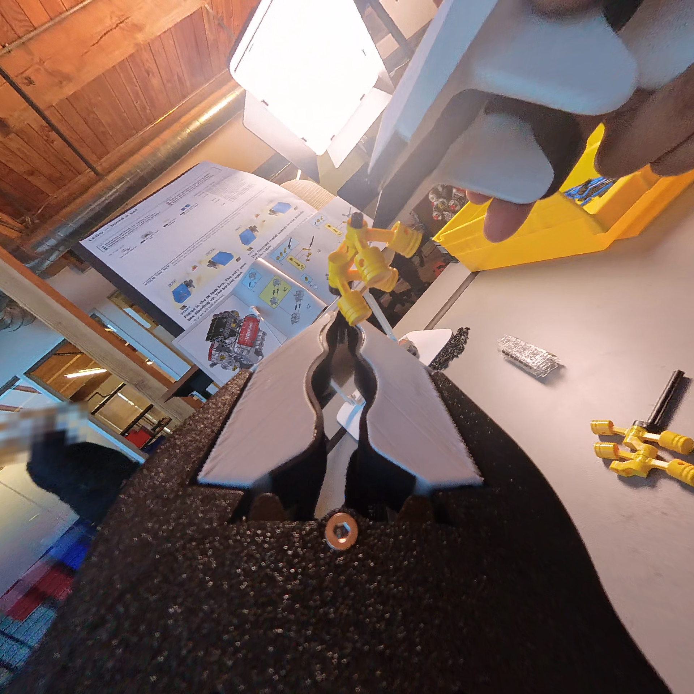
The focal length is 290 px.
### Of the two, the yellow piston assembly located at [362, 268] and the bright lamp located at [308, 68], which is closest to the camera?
The yellow piston assembly

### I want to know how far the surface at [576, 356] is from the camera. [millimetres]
Around 255 millimetres

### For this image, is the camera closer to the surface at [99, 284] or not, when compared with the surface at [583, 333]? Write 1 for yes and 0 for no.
0

